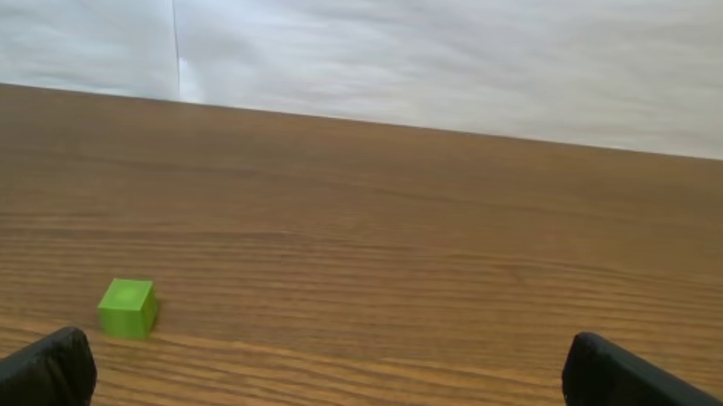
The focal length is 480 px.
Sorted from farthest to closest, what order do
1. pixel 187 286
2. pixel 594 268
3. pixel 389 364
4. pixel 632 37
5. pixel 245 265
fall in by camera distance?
pixel 632 37 > pixel 594 268 > pixel 245 265 > pixel 187 286 > pixel 389 364

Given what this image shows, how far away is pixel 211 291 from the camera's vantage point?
34.2cm

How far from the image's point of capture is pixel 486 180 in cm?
54.1

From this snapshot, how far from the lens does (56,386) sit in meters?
0.081

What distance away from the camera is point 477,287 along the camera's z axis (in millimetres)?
386

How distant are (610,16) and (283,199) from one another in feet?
1.388

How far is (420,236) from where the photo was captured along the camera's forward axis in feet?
1.431

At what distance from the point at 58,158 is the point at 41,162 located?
0.016 meters

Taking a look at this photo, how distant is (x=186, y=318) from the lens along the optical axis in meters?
0.318

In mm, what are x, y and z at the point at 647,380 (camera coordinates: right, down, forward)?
(45, 28, 79)

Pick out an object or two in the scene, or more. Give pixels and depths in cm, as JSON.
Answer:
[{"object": "pale wall", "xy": [446, 28], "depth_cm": 57.3}, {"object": "green cube", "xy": [130, 305], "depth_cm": 29.0}]

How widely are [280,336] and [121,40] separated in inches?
18.21

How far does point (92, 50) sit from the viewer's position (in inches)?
23.10

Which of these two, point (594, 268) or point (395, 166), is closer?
point (594, 268)

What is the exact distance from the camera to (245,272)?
0.364 metres

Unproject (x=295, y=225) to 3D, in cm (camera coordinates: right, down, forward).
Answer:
(-5.9, 2.0, 42.4)

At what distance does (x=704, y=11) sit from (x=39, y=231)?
0.707 meters

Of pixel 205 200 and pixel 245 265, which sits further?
pixel 205 200
